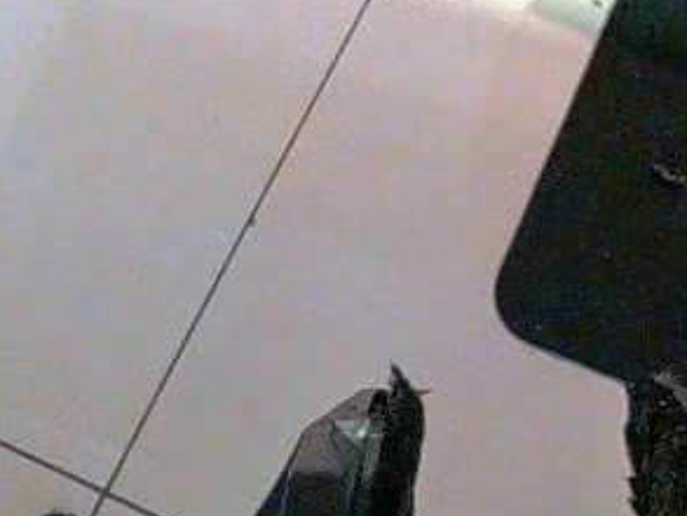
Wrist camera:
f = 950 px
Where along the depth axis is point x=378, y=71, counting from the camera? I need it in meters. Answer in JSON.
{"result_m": 0.811}

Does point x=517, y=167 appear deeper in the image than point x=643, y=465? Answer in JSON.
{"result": true}

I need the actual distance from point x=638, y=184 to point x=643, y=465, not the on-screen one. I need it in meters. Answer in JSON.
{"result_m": 0.666}

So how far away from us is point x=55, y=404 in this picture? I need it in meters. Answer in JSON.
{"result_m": 0.729}

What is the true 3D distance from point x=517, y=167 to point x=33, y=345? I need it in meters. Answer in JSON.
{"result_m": 0.403}

